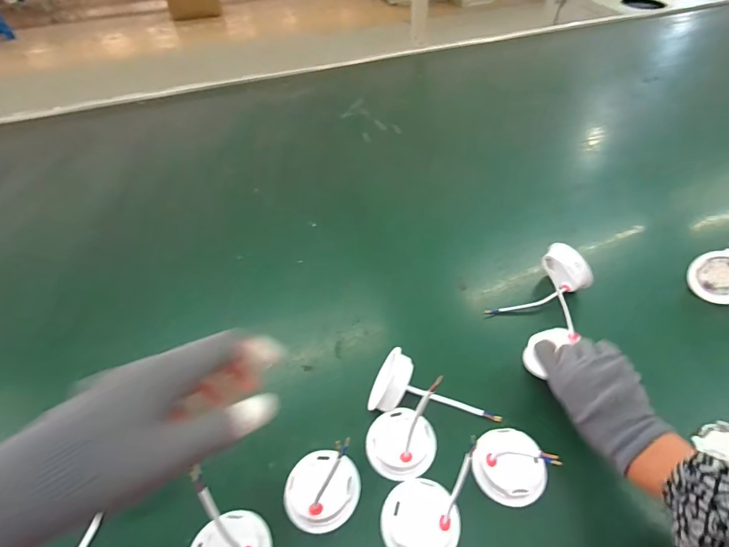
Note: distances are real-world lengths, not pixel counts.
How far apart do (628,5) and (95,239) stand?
90.72 inches

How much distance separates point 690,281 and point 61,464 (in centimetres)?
71.1

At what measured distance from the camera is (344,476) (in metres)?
0.420

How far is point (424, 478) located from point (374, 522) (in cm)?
6.3

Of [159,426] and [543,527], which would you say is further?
[543,527]

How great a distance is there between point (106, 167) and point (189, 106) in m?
0.281

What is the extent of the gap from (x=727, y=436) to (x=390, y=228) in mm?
541

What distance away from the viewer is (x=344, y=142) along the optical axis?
0.903 meters

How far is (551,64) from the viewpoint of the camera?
1523 mm

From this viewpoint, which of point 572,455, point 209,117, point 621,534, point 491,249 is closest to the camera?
point 621,534

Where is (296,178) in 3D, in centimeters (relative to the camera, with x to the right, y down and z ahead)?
(-13.6, -19.8, 83.5)

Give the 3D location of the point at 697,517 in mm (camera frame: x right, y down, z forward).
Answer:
(249, 181, 299)

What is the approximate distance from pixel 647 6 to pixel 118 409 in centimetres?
243.3

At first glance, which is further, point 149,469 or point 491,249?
point 491,249

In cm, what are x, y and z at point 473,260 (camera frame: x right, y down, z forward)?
(19.5, -2.5, 71.2)

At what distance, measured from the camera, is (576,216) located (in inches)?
27.42

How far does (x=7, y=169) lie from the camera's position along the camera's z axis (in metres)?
0.942

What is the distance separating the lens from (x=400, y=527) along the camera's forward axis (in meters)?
0.389

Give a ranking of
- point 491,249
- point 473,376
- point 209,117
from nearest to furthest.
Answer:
point 473,376
point 491,249
point 209,117

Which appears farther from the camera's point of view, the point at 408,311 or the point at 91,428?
the point at 408,311

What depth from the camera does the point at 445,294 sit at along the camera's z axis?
0.683 m

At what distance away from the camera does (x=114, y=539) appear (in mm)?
427

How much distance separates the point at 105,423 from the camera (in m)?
0.213
